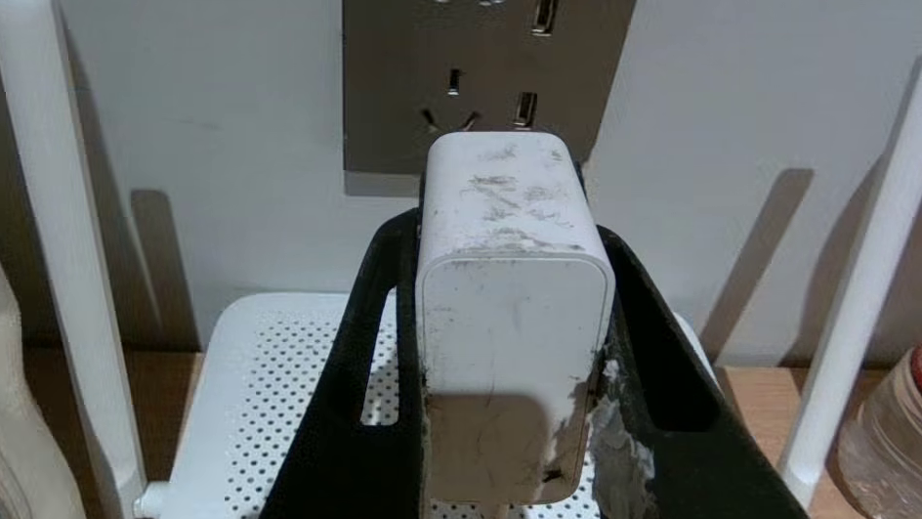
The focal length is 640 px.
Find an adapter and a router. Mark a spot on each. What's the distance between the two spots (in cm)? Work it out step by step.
Adapter: pixel (512, 314), depth ≈ 9.5 cm
Router: pixel (259, 412), depth ≈ 22.2 cm
Gap in the image plane ≈ 8.7 cm
Depth gap = 22.2 - 9.5 = 12.7 cm
Distance = √(gap in the image plane² + depth gap²) = √(8.7² + 12.7²) = 15.4 cm
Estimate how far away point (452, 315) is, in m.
0.096
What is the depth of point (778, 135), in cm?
22.9
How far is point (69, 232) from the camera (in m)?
0.162
